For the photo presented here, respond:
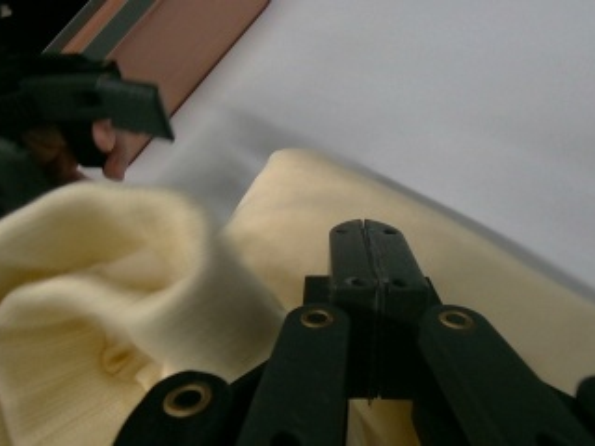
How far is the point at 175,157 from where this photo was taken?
351mm

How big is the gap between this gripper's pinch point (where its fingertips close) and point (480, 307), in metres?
0.043

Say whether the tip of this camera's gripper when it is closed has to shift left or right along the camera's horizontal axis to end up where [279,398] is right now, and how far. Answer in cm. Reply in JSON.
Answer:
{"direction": "left", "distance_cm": 1.8}

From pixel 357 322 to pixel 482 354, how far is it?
25mm

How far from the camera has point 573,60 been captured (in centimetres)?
16.5

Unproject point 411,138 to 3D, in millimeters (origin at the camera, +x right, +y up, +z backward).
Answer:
(57, 42, -198)

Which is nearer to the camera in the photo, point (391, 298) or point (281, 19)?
point (391, 298)

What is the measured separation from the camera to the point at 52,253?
11.2 centimetres

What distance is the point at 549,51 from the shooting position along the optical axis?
17.4 cm

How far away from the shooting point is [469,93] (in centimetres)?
19.0

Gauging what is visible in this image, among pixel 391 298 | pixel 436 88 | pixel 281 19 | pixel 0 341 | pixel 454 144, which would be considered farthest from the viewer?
pixel 281 19

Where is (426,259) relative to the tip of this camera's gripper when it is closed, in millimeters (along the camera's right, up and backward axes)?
(31, -6, -30)

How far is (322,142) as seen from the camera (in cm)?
24.1

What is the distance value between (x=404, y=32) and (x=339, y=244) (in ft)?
0.671

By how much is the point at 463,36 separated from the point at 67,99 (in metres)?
0.205

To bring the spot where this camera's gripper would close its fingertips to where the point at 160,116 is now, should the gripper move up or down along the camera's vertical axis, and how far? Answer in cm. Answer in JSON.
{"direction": "up", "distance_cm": 5.3}

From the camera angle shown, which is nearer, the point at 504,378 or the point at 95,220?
the point at 504,378

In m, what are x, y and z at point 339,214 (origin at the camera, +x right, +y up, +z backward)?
(0.018, 0.004, -0.168)

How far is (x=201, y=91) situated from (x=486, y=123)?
28.6cm

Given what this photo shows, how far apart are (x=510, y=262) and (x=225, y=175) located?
0.674 feet

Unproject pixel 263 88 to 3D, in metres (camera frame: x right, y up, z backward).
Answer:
(-0.027, 0.107, -0.321)

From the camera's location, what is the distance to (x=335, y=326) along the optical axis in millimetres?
68

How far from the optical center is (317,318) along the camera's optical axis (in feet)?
0.237

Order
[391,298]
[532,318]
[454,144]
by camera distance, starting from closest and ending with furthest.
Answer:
[391,298] → [532,318] → [454,144]

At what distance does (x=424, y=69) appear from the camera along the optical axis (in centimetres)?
21.8

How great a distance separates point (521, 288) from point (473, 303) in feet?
0.047

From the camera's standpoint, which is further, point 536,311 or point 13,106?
point 13,106
